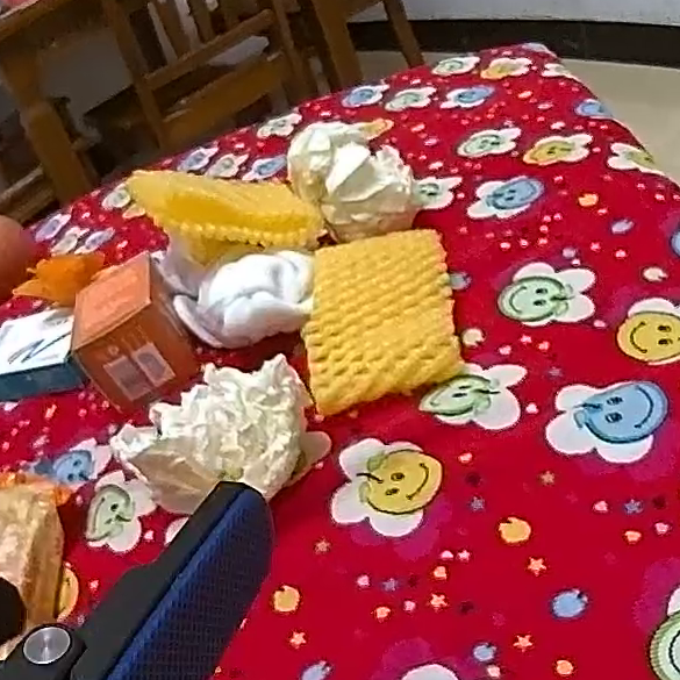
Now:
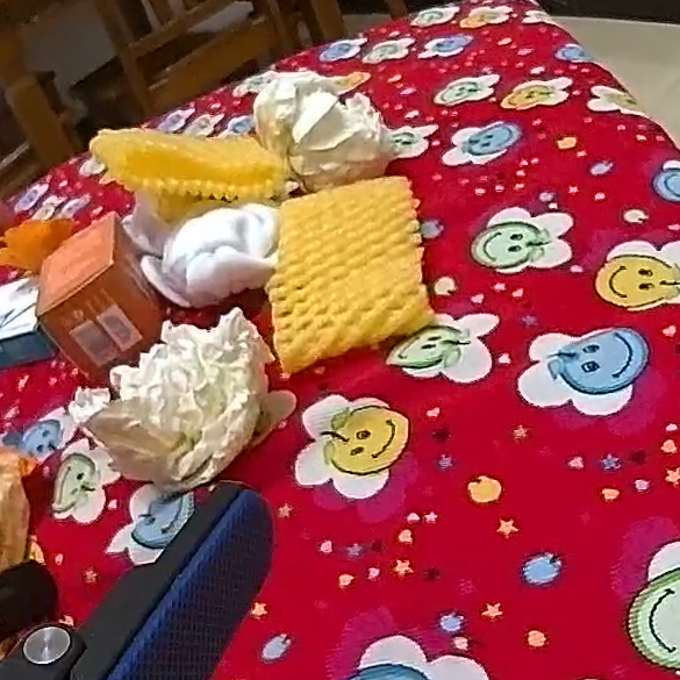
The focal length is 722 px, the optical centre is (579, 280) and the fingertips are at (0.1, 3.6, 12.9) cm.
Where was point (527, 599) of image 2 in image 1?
[555, 631]
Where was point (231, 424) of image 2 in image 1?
[273, 464]
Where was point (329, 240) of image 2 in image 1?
[363, 289]
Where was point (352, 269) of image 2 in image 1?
[386, 318]
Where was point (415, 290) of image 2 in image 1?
[447, 340]
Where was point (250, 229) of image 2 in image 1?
[285, 275]
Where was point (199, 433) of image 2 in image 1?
[240, 471]
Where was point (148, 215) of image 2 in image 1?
[182, 257]
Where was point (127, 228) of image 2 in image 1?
[159, 267]
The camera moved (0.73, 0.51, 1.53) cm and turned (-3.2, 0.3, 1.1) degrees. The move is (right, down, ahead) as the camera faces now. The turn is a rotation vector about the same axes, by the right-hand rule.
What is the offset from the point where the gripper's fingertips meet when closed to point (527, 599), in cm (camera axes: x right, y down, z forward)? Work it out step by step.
In image 1: (555, 631)
Lens distortion: too large to triangulate
Depth ≈ 16.0 cm
Right of the camera ≈ -1.3 cm
Down from the camera ≈ 7.6 cm
From the fingertips = (right, down, depth) - fingertips = (-1.3, 7.6, 16.0) - (0.1, 3.6, 12.9) = (-1.4, 4.0, 3.1) cm
Would closing now pinch that exact spot? no
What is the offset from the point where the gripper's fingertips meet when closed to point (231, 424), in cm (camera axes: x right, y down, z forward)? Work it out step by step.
In image 1: (273, 464)
Lens distortion: too large to triangulate
Depth ≈ 19.0 cm
Right of the camera ≈ -10.2 cm
Down from the camera ≈ 4.2 cm
From the fingertips = (right, down, depth) - fingertips = (-10.2, 4.2, 19.0) - (0.1, 3.6, 12.9) = (-10.3, 0.6, 6.1) cm
Would closing now pinch that exact spot? no
